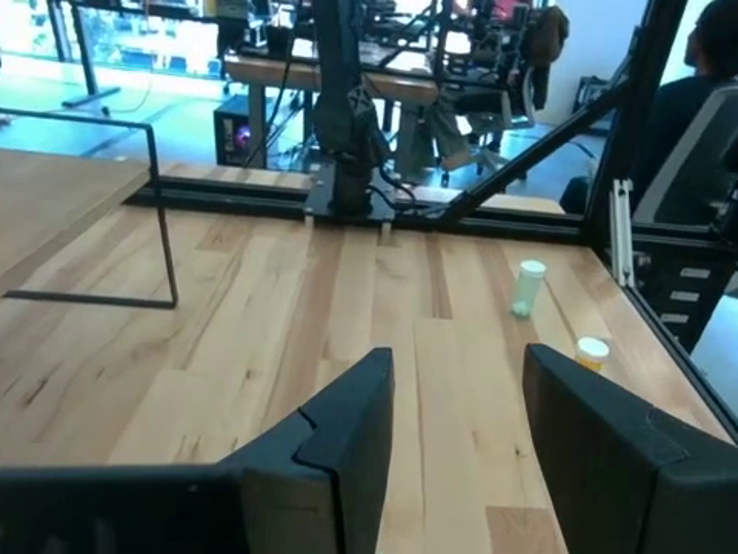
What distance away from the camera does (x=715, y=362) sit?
2013mm

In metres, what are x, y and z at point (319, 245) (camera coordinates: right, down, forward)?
(-0.064, -0.041, 0.662)

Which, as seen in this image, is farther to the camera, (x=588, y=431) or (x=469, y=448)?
(x=469, y=448)

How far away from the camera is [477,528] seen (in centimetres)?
32.5

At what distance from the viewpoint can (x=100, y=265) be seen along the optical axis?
0.576 metres

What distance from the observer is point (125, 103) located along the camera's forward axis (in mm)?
3979

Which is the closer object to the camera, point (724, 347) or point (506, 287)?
point (506, 287)

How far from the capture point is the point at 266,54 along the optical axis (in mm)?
2013

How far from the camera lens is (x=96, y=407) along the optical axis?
1.307 feet

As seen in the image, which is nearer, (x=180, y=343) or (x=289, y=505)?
(x=289, y=505)

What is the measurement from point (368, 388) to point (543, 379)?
33mm

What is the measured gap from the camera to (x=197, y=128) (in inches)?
146.41

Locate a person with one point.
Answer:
(723, 63)

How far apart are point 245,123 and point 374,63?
0.843m

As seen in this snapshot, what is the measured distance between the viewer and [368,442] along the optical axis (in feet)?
0.247

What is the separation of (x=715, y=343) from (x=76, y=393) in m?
2.524

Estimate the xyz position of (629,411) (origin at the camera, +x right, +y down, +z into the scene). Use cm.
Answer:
(3.8, 2.0, 6.9)

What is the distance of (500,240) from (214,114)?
89.96 inches
